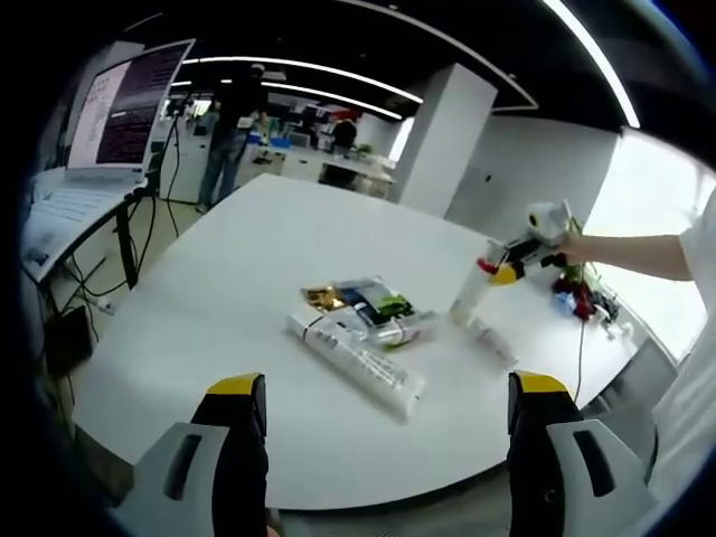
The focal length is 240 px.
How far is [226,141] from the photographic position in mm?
1542

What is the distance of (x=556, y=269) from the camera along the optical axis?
2.894ft

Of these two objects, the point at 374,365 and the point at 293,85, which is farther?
the point at 293,85

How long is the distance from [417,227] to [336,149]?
298.9 centimetres

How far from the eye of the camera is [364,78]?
11.261 ft

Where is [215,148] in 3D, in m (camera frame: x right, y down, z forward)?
(-1.516, -1.171, 1.539)

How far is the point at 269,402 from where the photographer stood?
0.192 m

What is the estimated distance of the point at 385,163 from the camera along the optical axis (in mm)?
4631

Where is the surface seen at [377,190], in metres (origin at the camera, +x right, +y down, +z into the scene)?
(-0.044, -1.184, 3.151)

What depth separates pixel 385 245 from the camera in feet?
2.111

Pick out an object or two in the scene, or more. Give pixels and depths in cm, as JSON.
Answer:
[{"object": "table", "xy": [224, 291], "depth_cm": 29.0}, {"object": "long white tube", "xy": [356, 358], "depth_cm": 25.4}]

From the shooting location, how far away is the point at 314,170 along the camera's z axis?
82.40 inches

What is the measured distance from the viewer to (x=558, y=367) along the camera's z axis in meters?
0.400

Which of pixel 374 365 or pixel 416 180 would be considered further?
pixel 416 180

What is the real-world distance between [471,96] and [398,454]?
10.520 feet

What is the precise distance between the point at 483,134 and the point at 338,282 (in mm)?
3856

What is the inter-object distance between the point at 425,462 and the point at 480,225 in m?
3.287

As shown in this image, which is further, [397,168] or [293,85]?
[293,85]
